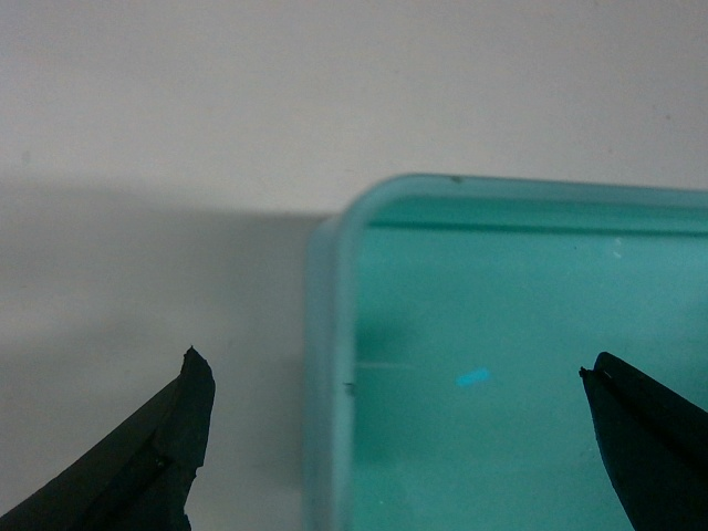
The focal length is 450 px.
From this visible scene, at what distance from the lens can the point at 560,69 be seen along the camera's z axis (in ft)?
0.642

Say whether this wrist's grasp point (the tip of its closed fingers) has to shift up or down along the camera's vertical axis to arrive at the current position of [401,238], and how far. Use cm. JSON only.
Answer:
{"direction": "up", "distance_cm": 3.8}

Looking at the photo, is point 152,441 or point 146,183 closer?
point 152,441

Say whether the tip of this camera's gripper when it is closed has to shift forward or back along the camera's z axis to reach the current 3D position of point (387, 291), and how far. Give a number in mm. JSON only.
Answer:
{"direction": "forward", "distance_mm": 80}

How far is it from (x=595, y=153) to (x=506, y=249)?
2.47 inches

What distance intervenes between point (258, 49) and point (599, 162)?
0.507ft

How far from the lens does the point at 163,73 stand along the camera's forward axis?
152 millimetres

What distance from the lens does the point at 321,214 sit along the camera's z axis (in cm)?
17.0

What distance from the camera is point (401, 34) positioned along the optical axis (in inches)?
6.80

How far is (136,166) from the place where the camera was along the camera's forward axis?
153mm

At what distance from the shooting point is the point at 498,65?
18.7 centimetres

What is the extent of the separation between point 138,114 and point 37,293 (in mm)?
69

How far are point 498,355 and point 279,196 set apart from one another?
0.115 m

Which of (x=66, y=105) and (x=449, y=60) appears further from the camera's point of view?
(x=449, y=60)

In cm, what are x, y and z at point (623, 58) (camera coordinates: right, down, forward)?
(11.8, -10.1, 20.3)

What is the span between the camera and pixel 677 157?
214 mm

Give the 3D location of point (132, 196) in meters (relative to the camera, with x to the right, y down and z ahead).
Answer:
(-0.080, -0.028, 0.153)

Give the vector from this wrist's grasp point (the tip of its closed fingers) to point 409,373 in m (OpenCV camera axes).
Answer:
(0.010, 0.017, 0.085)

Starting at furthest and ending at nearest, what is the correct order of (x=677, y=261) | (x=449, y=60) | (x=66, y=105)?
(x=677, y=261), (x=449, y=60), (x=66, y=105)

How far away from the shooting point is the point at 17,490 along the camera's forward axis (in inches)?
5.81

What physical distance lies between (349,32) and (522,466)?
199 millimetres

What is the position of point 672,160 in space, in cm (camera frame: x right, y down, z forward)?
(14.8, -5.6, 21.4)

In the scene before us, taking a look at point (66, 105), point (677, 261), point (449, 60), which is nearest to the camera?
point (66, 105)

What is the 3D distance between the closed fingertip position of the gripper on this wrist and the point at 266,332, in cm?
8.2

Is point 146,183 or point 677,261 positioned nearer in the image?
point 146,183

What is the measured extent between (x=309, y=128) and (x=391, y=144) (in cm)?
3.3

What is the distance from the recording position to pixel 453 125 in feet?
0.601
